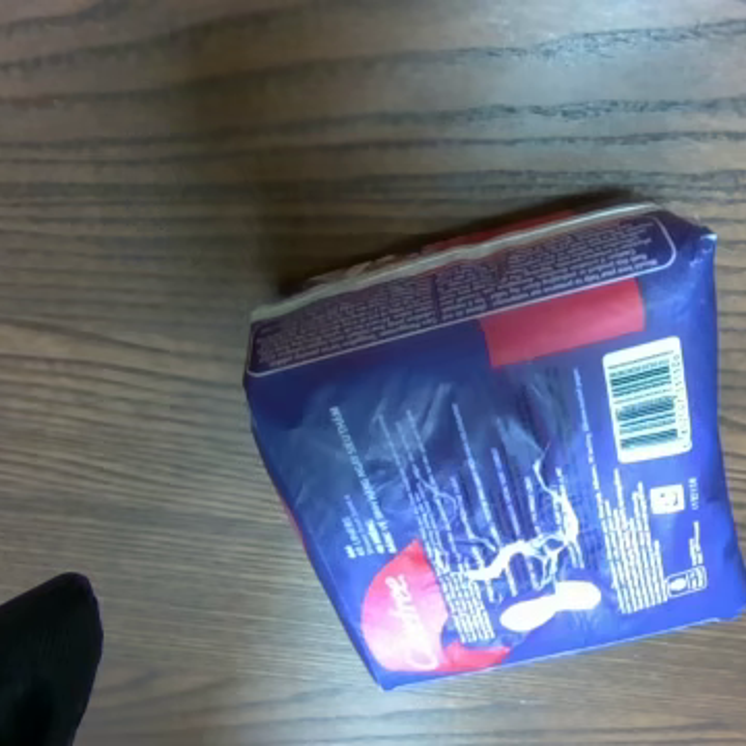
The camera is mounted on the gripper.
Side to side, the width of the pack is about eleven centimetres.
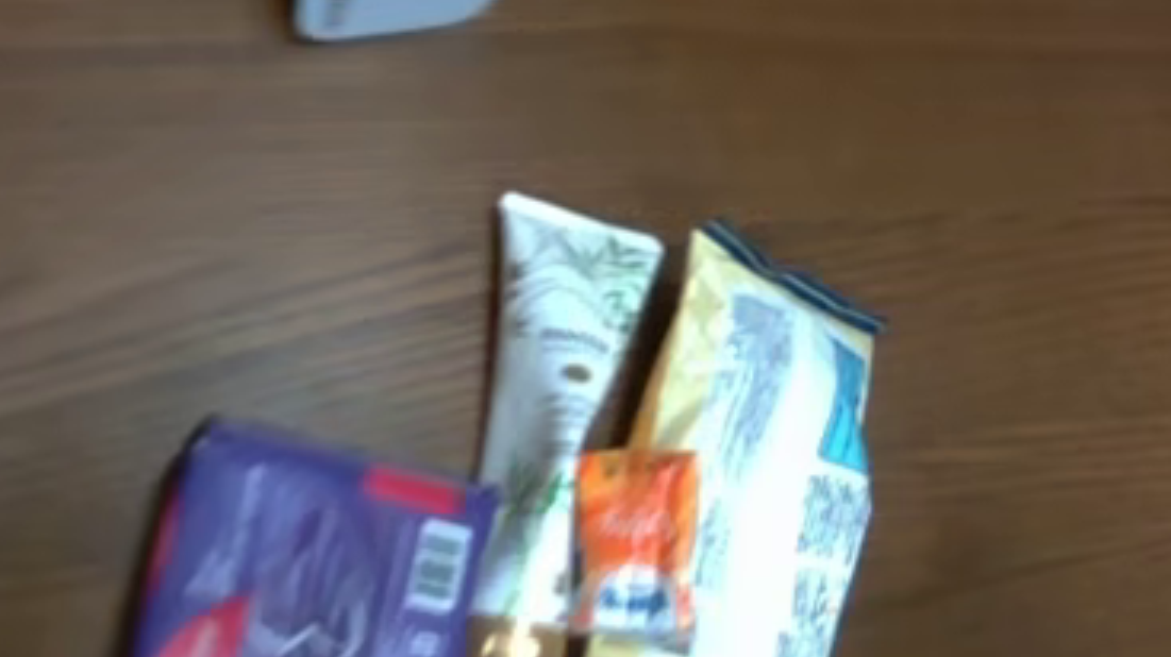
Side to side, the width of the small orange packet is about four centimetres.
